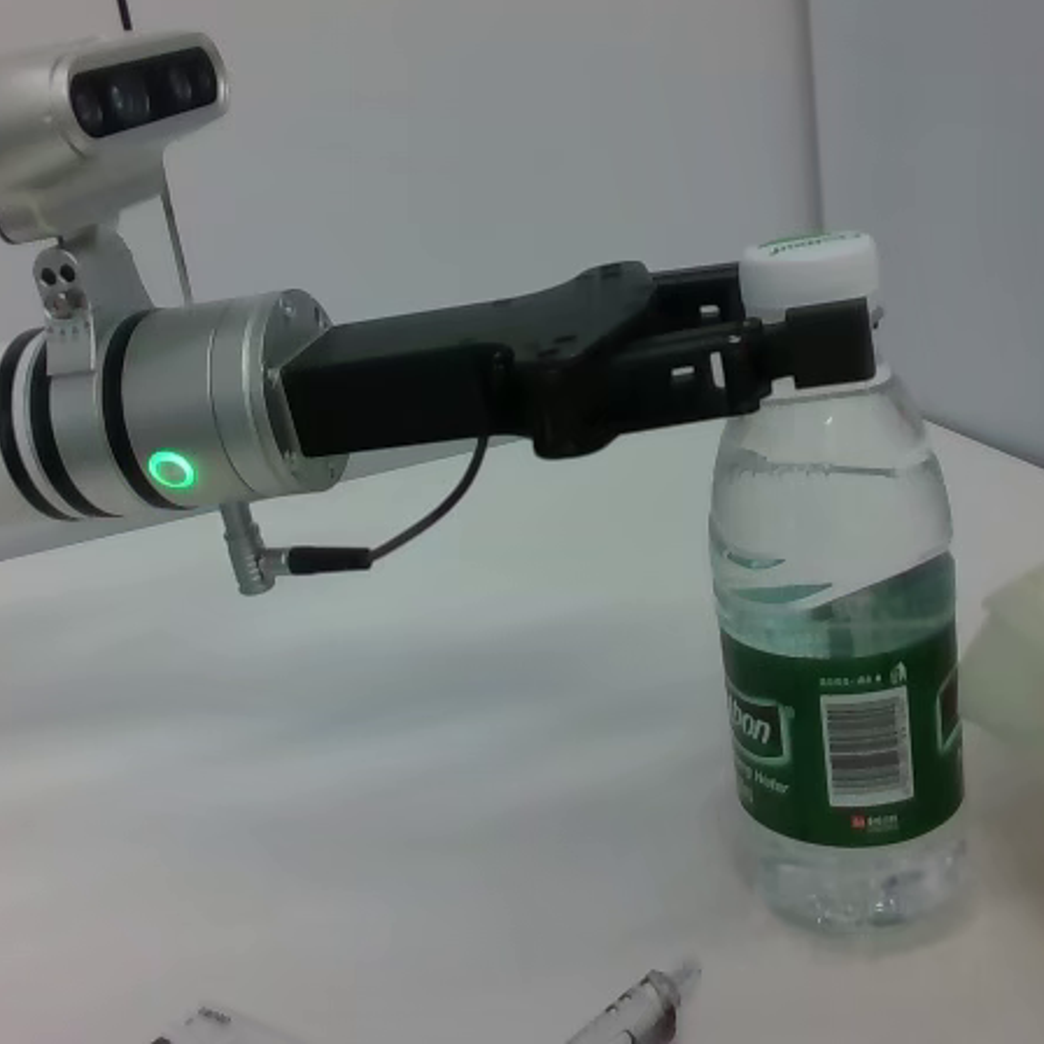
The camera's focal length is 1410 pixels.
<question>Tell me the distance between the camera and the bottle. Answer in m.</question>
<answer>0.333 m.</answer>
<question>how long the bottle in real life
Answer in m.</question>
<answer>0.140 m.</answer>
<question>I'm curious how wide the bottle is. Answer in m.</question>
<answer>0.055 m.</answer>
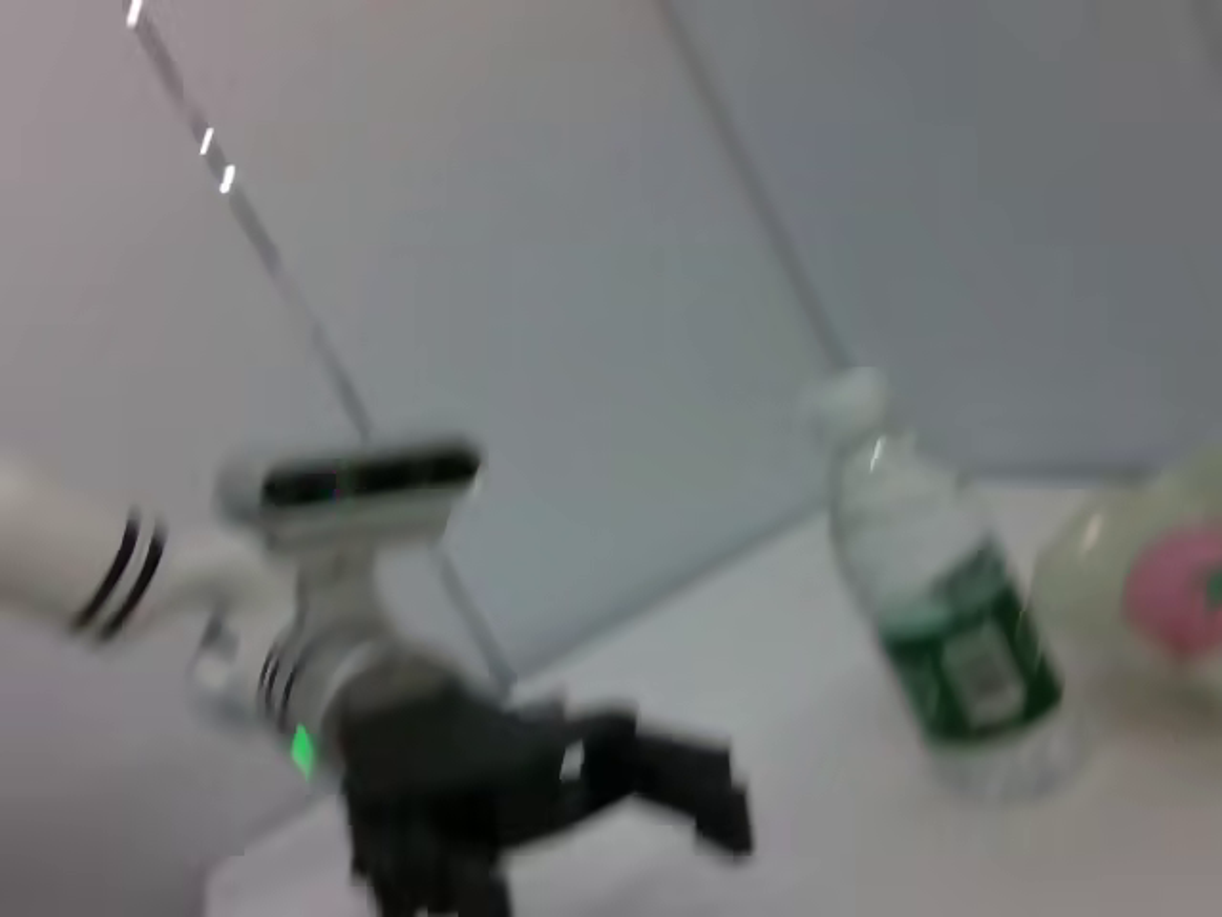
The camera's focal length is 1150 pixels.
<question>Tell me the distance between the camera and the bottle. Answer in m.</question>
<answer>0.425 m.</answer>
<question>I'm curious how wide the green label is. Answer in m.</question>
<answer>0.053 m.</answer>
